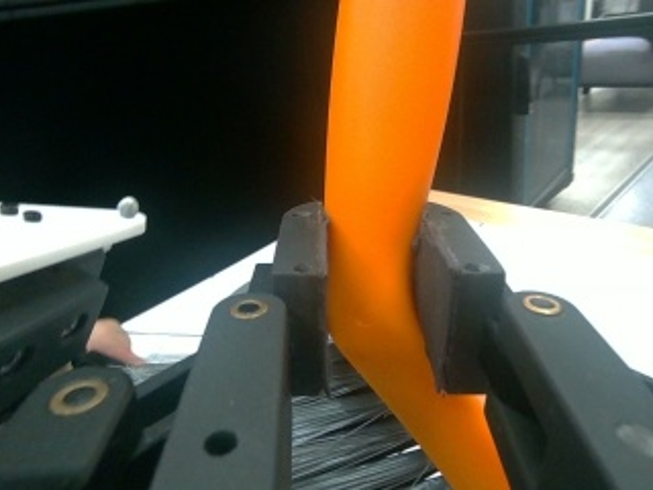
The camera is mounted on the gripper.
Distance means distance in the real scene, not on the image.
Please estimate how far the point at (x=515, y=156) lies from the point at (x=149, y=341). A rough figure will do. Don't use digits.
one hundred thirty-eight centimetres

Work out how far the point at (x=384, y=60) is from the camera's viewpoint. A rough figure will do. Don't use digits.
eight centimetres

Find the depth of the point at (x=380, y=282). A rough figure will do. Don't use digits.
ten centimetres

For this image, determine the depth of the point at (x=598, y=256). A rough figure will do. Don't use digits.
forty-two centimetres

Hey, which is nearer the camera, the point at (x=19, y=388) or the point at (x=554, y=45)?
the point at (x=19, y=388)

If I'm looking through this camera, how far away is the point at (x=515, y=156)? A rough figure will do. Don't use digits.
one hundred forty-seven centimetres

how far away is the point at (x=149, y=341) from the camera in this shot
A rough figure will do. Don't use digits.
forty-two centimetres

